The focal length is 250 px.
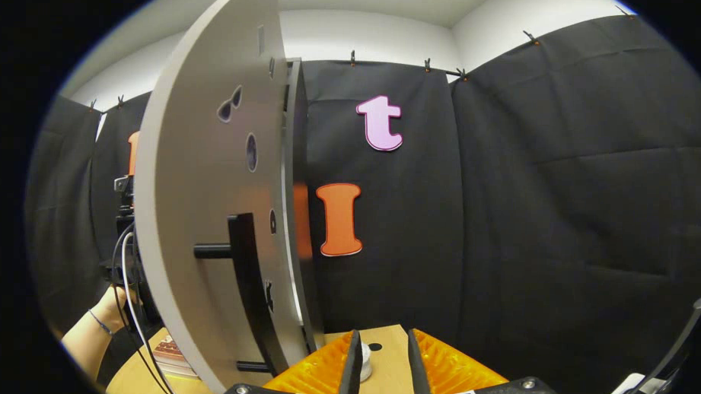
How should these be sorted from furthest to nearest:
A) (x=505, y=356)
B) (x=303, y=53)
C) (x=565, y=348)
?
1. (x=303, y=53)
2. (x=505, y=356)
3. (x=565, y=348)

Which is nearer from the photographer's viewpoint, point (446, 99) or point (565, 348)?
point (565, 348)

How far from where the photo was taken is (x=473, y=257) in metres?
0.864

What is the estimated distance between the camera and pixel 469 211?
2.962ft

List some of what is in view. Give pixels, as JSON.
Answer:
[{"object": "dark bar handle", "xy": [246, 277]}]

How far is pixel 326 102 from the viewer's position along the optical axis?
35.67 inches

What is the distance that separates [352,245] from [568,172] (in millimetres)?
778

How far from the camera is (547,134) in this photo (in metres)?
0.553

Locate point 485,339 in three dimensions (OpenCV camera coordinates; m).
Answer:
(0.542, 0.658, 0.731)

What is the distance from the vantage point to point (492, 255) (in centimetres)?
77.3

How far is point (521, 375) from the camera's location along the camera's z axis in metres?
0.501

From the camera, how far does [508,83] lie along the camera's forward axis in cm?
66.8

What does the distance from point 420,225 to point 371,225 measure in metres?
0.192

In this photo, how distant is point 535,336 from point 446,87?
3.958 ft

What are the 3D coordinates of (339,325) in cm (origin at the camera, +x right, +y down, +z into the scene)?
(-5.7, 58.4, 86.2)

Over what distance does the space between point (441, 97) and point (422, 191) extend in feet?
1.634

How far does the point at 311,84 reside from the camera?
0.907 metres

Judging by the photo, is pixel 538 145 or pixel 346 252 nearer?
pixel 538 145
